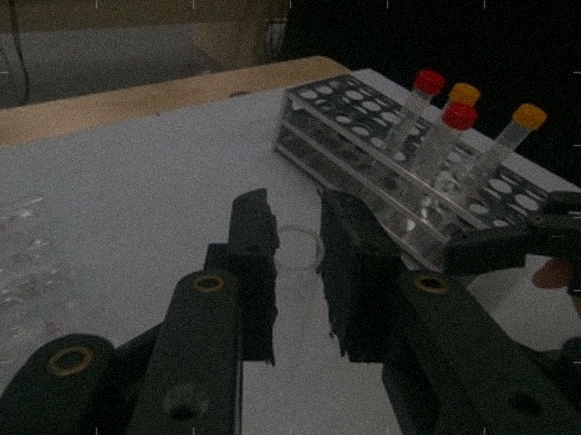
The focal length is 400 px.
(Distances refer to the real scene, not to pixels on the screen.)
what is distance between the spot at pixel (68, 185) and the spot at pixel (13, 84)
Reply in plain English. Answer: Somewhere around 156.6 centimetres.
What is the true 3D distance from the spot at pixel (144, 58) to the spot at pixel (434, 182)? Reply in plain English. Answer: Around 200.8 centimetres, point to point.
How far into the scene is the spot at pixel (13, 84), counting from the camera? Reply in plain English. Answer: About 148.6 centimetres.
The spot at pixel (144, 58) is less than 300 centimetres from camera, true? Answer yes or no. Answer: yes
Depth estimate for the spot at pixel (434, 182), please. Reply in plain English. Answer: 33.1 centimetres from the camera.
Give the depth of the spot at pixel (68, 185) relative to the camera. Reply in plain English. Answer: Looks like 33.0 centimetres.
